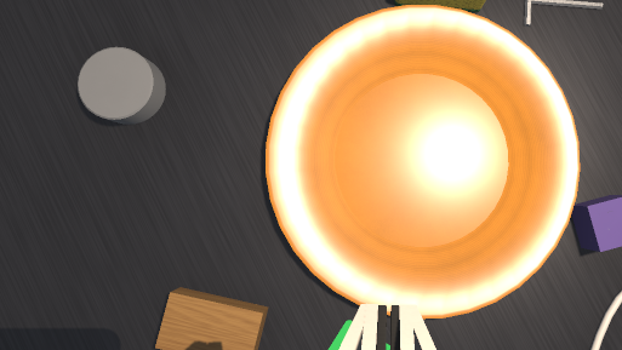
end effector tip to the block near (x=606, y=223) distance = 308 mm
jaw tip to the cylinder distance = 337 mm
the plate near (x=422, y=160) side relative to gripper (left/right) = Right
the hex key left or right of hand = Right
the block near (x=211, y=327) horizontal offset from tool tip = Left: 128 mm
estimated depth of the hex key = 421 mm
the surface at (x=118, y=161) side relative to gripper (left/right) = Left
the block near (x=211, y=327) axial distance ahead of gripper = 219 mm
